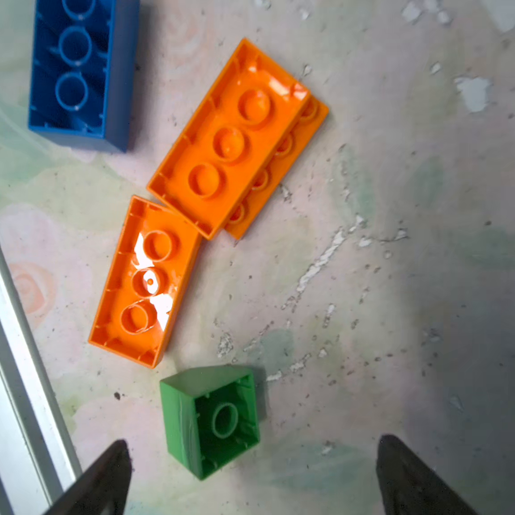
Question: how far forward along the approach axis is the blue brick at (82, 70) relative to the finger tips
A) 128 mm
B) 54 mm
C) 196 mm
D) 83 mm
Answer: D

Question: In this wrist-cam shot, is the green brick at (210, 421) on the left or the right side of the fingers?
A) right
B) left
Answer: B

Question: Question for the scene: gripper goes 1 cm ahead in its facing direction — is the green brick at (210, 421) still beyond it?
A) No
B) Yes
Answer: B

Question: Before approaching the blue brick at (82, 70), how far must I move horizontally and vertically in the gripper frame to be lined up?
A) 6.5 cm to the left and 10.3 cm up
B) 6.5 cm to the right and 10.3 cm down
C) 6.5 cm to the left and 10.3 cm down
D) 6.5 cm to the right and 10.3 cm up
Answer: A

